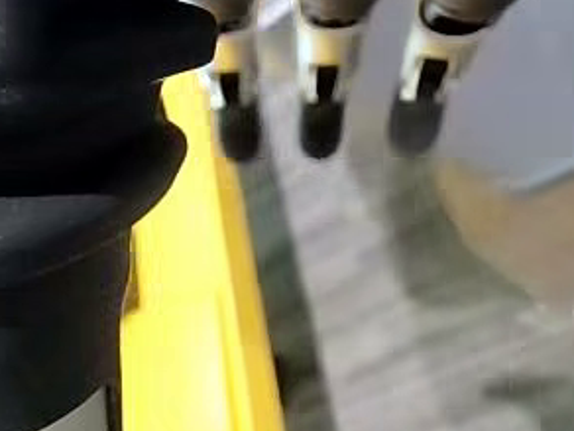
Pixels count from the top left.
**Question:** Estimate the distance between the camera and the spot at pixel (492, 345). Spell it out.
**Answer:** fifty-five centimetres

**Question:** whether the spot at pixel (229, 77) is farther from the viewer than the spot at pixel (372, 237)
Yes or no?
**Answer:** no

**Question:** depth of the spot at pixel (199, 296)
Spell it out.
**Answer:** fifty-three centimetres

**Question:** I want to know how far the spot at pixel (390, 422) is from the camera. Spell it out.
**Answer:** fifty-seven centimetres

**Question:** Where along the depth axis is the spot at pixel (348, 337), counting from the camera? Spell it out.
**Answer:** sixty-two centimetres

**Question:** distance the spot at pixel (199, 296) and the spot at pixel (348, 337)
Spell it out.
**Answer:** eighteen centimetres

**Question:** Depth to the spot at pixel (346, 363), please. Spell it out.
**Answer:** sixty-two centimetres

